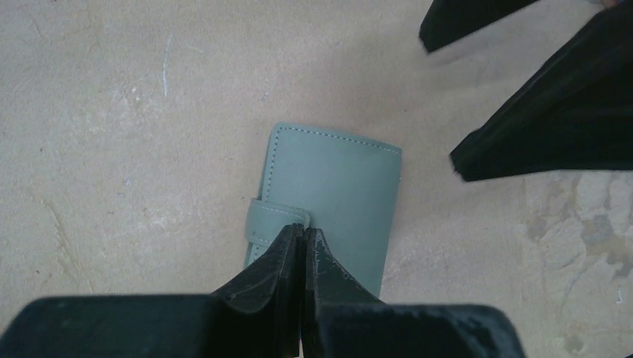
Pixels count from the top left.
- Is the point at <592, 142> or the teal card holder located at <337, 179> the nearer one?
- The point at <592, 142>
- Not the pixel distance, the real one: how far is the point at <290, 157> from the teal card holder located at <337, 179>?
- Approx. 1.0 inches
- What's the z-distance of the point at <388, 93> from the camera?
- Approx. 7.9 inches
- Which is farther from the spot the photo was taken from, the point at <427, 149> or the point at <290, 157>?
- The point at <427, 149>
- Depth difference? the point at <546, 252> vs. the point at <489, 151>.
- Approx. 4.3 inches
